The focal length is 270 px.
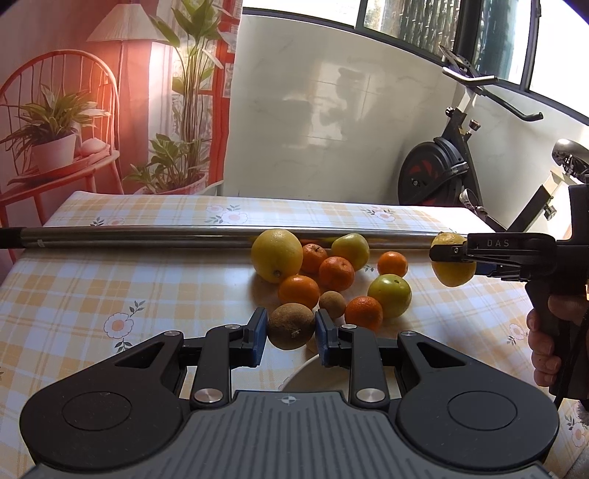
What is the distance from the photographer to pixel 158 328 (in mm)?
225

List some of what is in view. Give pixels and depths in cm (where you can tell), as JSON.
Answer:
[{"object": "big yellow citrus", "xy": [276, 254], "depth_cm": 26.7}, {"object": "exercise bike", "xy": [441, 172], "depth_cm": 111.8}, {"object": "brown kiwi", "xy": [290, 325], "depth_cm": 13.4}, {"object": "long steel tube", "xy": [147, 235], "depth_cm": 29.9}, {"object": "small brown fruit", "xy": [331, 303]}]

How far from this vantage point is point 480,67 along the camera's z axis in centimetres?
119.7

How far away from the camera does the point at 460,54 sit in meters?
1.192

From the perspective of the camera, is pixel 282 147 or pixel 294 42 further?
pixel 282 147

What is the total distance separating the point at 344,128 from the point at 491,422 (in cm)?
149.2

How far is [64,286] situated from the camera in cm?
23.2

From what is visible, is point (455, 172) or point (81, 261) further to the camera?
point (455, 172)

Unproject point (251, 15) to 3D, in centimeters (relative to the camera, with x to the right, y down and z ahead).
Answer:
(-17.5, -106.6, 91.1)

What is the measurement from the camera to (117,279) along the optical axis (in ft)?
0.855

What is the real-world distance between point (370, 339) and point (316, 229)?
0.861 ft

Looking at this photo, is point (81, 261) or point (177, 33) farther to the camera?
point (177, 33)

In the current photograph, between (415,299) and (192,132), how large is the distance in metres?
0.933

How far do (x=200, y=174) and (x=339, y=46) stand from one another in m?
0.920

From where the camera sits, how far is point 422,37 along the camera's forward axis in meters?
1.204

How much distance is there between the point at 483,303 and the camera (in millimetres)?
314

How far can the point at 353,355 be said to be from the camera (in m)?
0.083

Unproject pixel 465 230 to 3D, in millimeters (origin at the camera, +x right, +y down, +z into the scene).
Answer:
(375, -41, 500)
